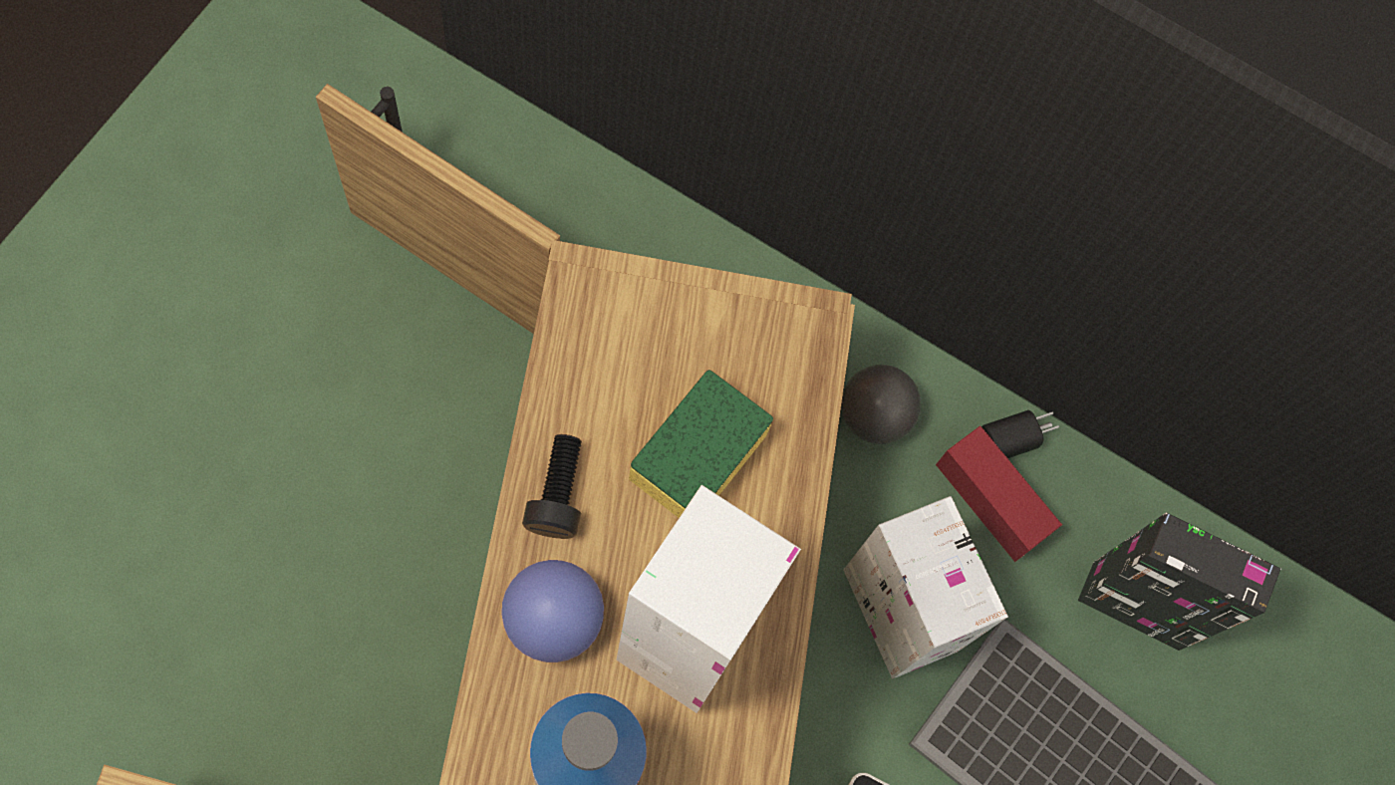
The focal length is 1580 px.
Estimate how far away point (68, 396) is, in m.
1.30
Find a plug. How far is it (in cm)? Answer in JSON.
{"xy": [1018, 432], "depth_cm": 132.5}
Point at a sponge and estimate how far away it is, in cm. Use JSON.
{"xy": [699, 443], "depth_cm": 107.4}
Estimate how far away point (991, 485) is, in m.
1.29
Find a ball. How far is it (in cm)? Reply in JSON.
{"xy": [552, 611], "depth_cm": 100.3}
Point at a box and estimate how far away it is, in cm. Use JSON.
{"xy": [923, 588], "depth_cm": 114.5}
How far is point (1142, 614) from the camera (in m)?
1.27
